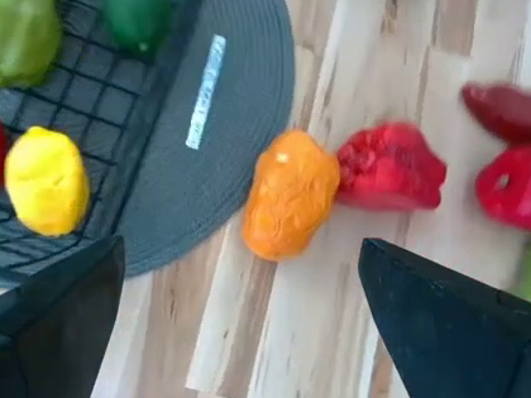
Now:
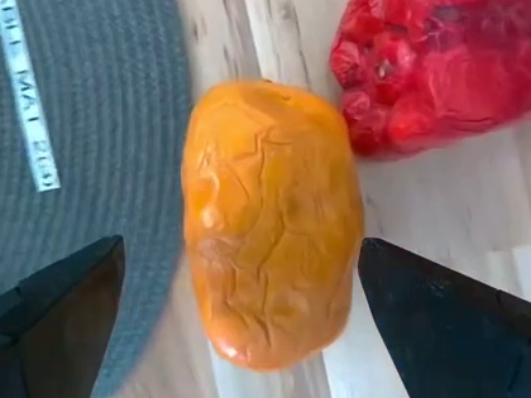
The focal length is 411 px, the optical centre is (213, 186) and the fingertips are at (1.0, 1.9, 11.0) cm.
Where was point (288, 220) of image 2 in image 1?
[308, 189]
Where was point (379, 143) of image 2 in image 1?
[348, 188]
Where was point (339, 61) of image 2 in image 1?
[343, 152]
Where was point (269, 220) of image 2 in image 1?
[301, 185]
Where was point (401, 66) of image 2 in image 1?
[368, 162]
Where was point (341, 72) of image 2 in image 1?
[342, 157]
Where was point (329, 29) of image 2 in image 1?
[343, 136]
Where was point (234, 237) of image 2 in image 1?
[285, 184]
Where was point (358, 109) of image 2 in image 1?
[343, 173]
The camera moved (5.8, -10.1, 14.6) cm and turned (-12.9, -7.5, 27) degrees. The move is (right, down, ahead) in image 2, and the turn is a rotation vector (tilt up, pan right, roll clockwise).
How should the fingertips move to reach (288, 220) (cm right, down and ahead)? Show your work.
Same point in image 1: (308, 189)
Lens distortion: small
Corrected for the turn = (308, 189) rotated by (12.9, 7.5, -27) degrees = (337, 36)
Shift in y = 36 − 220 = -184 px
Pixels from centre = 36 − 186 = -150 px
Depth = (focal length × move down − pixels from centre × move ahead) ÷ shift = (411 × (-10.1) − (-150) × 14.6) ÷ (-184) = (-4151.1 − (-2190)) ÷ (-184) = -1961.1 ÷ (-184) = 10.7 cm
Right of the camera = (x − centre x) × depth ÷ focal length = (288 − 213) × 10.7 ÷ 411 = 2.0 cm
Down from the camera = (y − centre y) × depth ÷ focal length = (220 − 186) × 10.7 ÷ 411 = 0.9 cm
Offset = (right, down, depth) − fingertips = (2.0, 0.9, 10.7) − (1.0, 1.9, 11.0) = (1.0, -1.0, -0.3) cm
Between the fingers? maybe
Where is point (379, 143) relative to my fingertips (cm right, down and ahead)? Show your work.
Same point in image 1: (348, 188)
Lens distortion: small
Corrected for the turn = (348, 188) rotated by (12.9, 7.5, -27) degrees = (378, 13)
Shift in y = 13 − 143 = -130 px
Pixels from centre = 13 − 186 = -173 px
Depth = (focal length × move down − pixels from centre × move ahead) ÷ shift = (411 × (-10.1) − (-173) × 14.6) ÷ (-130) = (-4151.1 − (-2525.8)) ÷ (-130) = -1625.3 ÷ (-130) = 12.5 cm
Right of the camera = (x − centre x) × depth ÷ focal length = (379 − 213) × 12.5 ÷ 411 = 5.0 cm
Down from the camera = (y − centre y) × depth ÷ focal length = (143 − 186) × 12.5 ÷ 411 = -1.3 cm
Offset = (right, down, depth) − fingertips = (5.0, -1.3, 12.5) − (1.0, 1.9, 11.0) = (4.0, -3.2, 1.5) cm
Between the fingers? no
